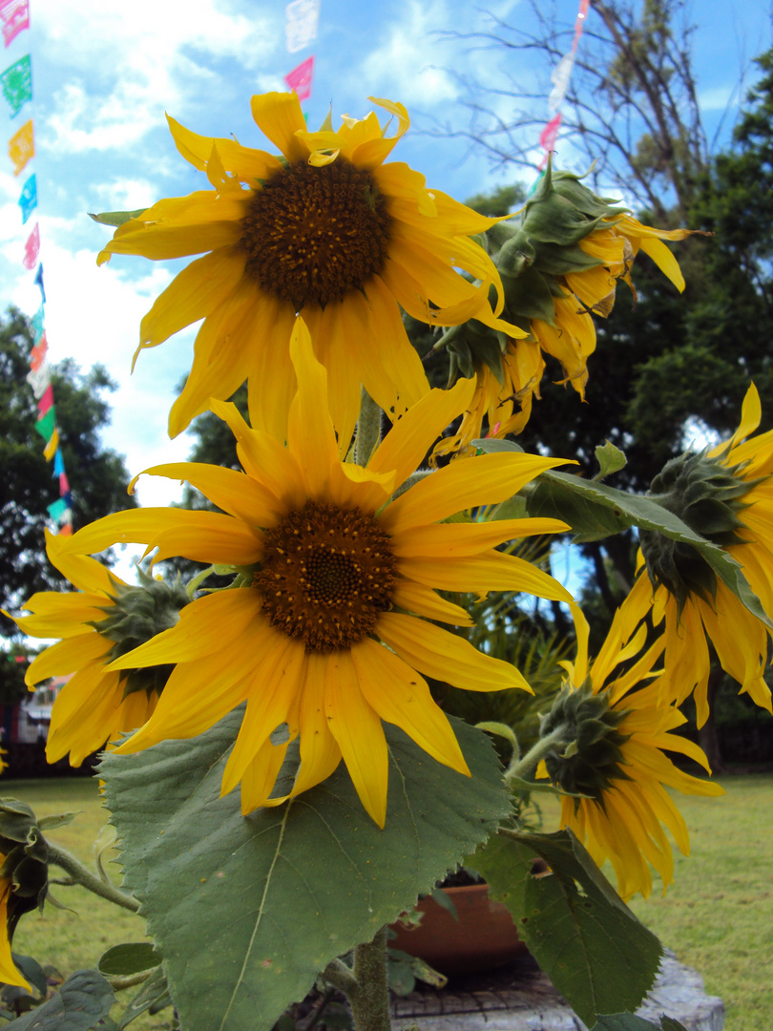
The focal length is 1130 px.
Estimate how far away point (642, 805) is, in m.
0.80
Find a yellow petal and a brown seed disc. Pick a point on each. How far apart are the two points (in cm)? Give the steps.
Yellow petal: at (172, 536), depth ≈ 51.2 cm
Brown seed disc: at (316, 233), depth ≈ 62.4 cm
Offset across the image ≈ 17.4 cm
Depth offset = 62.4 − 51.2 = 11.2 cm
Distance = √(offset across the image² + depth offset²) = √(17.4² + 11.2²) = 20.7 cm
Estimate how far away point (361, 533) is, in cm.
56.3
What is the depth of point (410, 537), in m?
0.56
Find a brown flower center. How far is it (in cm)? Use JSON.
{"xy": [326, 576], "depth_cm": 56.7}
